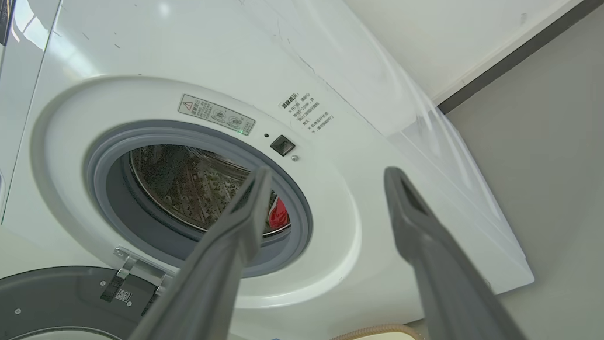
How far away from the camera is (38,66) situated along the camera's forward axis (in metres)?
0.305

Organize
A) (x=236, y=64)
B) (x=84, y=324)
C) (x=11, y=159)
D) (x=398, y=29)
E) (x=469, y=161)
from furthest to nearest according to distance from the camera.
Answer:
(x=398, y=29) → (x=469, y=161) → (x=84, y=324) → (x=11, y=159) → (x=236, y=64)

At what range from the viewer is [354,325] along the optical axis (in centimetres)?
61.1

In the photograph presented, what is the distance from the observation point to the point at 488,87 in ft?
2.712

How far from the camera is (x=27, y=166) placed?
0.414 metres

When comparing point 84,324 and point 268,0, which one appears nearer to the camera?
point 268,0

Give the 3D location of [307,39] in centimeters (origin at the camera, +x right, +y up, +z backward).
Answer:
(0.6, 13.9, -30.0)

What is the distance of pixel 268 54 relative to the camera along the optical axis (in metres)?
0.259

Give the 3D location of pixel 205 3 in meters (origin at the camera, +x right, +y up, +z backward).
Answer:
(-0.081, 0.140, -0.239)

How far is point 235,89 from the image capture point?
11.27 inches

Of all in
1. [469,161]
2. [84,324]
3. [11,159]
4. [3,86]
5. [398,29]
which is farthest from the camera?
[398,29]

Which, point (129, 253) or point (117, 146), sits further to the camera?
point (129, 253)

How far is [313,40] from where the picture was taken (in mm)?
313

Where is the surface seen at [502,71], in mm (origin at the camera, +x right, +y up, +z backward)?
(598, 295, -799)

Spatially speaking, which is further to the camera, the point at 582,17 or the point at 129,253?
the point at 582,17

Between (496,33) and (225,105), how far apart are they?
0.806 m

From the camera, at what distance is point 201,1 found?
23.8 centimetres

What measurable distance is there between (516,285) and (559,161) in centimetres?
28.6

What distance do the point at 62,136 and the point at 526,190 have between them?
0.813m

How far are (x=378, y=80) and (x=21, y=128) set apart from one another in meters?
0.484

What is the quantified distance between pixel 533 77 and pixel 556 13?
0.172 m

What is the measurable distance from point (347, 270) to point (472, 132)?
22.93 inches

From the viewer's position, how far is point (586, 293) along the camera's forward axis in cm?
40.6
